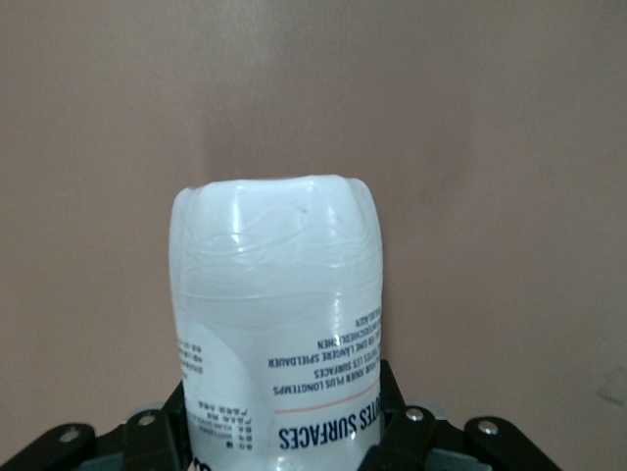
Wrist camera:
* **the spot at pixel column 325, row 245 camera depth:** 4 in.
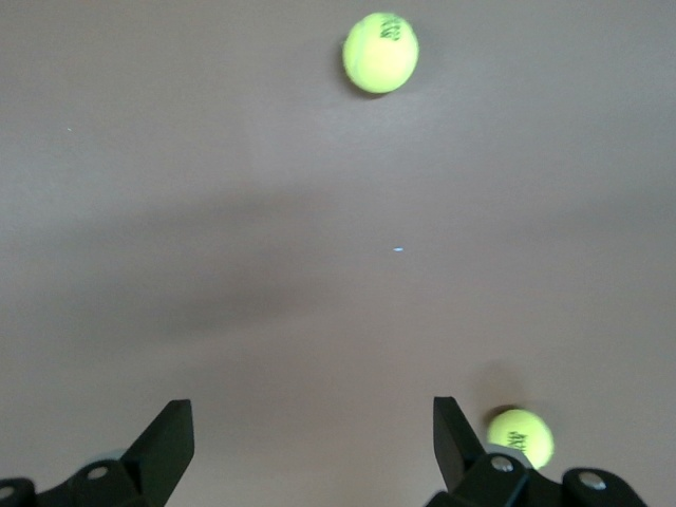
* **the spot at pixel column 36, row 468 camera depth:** 20 in.
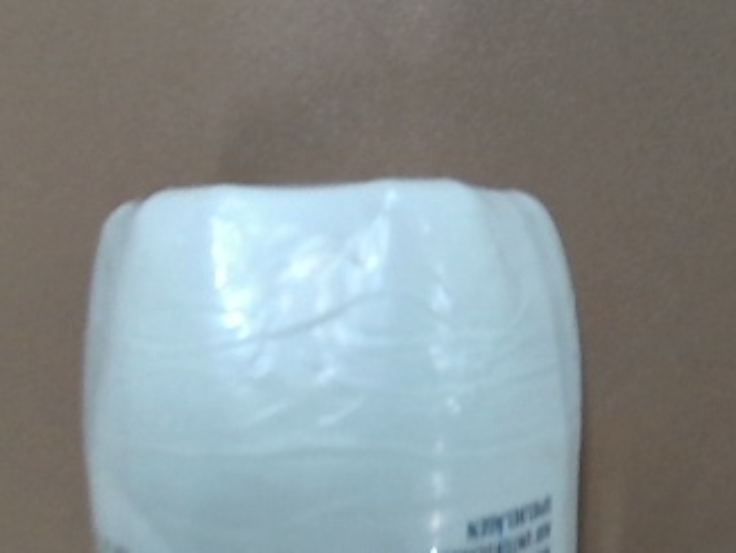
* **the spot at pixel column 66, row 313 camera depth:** 7 in.
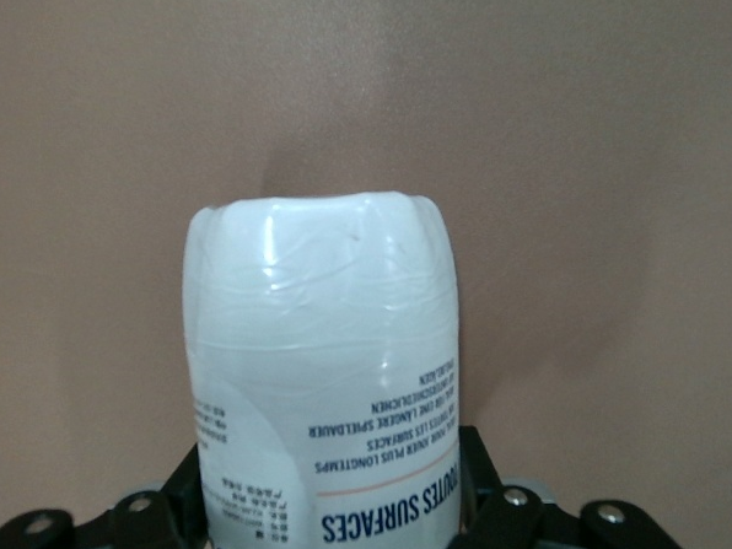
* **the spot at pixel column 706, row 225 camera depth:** 6 in.
